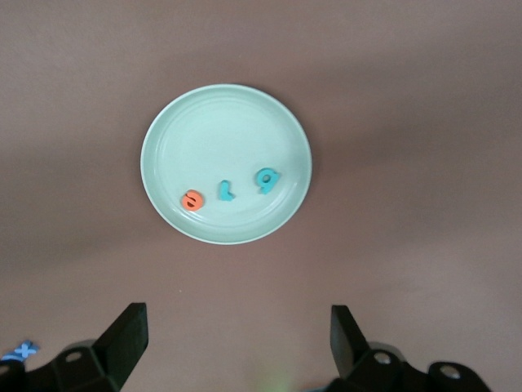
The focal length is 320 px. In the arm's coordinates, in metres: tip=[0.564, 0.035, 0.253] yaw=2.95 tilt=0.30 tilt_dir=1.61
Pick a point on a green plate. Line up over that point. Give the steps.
Green plate: pixel (222, 132)
Where the gripper would land: (237, 166)
Error right in the image ≈ -0.016 m
Error up in the image ≈ 0.043 m
Image right, in the arm's axes = (cos(yaw), sin(yaw)) = (cos(2.95), sin(2.95)) = (-0.982, 0.190)
Image up, in the arm's axes = (-sin(yaw), cos(yaw)) = (-0.190, -0.982)
Move = error right × image right + error up × image up = -0.016 × (-0.982, 0.190) + 0.043 × (-0.190, -0.982) = (0.008, -0.045) m
Target = tip + move = (0.564, 0.035) + (0.008, -0.045) = (0.572, -0.010) m
Length of the move = √(0.008² + (-0.045)²) = 0.046 m
Lined up before moving (within 0.02 m)? 0.046 ≥ 0.02, so no
